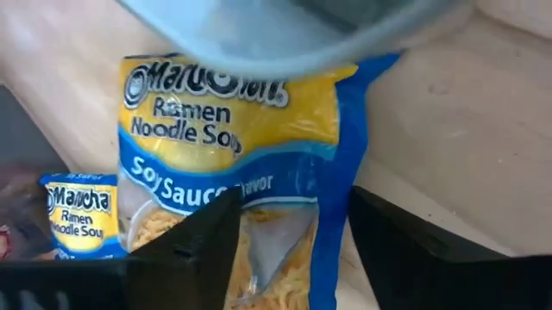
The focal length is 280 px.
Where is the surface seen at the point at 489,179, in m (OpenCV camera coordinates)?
(0.068, 0.008, 0.088)

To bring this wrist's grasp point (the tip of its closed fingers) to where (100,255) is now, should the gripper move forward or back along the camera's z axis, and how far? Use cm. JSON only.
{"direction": "forward", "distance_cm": 9.2}

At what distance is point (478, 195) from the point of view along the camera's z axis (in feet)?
0.299

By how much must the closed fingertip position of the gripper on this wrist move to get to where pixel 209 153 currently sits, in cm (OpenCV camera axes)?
(-3.7, -1.8, 0.3)

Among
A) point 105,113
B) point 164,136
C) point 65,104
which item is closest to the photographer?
point 164,136

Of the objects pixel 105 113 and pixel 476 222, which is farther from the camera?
pixel 105 113

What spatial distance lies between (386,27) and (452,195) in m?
0.060

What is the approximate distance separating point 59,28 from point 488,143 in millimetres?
293

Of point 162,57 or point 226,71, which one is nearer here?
point 226,71

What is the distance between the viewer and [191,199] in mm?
117

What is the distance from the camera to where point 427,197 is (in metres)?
0.100

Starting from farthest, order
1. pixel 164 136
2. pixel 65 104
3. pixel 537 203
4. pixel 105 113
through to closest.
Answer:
pixel 65 104 → pixel 105 113 → pixel 164 136 → pixel 537 203

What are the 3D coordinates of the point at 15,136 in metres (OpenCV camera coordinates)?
(-0.258, -0.017, 0.278)

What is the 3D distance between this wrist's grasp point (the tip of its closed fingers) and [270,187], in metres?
0.016

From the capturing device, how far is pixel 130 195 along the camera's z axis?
0.448ft

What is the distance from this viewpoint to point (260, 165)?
0.332ft

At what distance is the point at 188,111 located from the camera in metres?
0.116

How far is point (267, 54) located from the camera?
0.103 metres

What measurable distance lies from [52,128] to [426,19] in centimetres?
32.9

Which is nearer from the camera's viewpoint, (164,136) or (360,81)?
(360,81)

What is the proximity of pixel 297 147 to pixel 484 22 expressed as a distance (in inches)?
2.61

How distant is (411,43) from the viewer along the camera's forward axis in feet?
0.302

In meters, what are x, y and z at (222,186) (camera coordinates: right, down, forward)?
(-0.020, 0.013, 0.109)

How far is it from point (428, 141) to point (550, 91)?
0.108ft

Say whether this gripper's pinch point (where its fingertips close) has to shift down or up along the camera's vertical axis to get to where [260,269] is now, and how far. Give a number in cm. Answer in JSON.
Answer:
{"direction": "down", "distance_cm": 2.3}

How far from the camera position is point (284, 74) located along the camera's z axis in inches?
3.91

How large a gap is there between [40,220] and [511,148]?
0.351m
